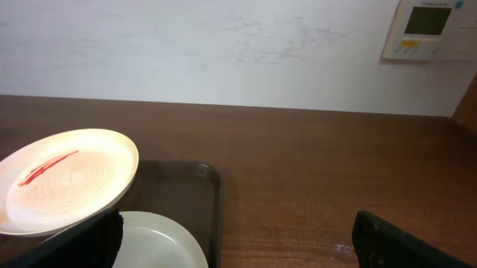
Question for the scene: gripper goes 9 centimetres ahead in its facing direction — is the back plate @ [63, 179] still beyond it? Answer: Yes
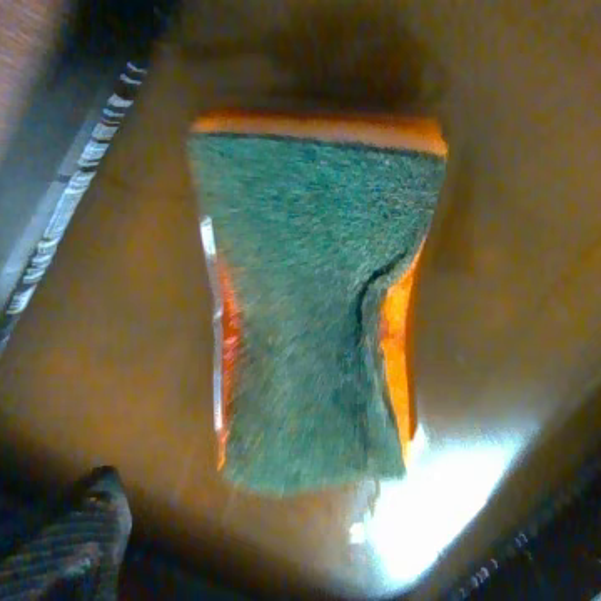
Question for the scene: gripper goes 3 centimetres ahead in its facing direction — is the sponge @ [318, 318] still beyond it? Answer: Yes
